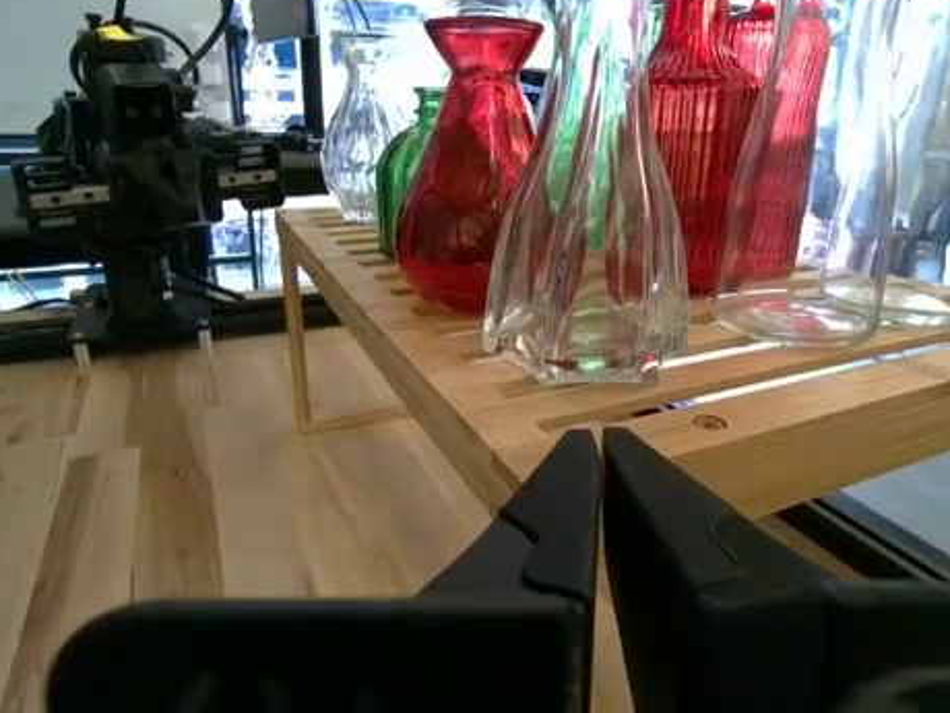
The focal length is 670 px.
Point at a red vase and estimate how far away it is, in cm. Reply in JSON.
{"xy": [484, 135], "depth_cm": 24.0}
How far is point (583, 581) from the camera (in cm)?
6.0
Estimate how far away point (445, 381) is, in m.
0.197
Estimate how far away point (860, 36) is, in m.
0.225
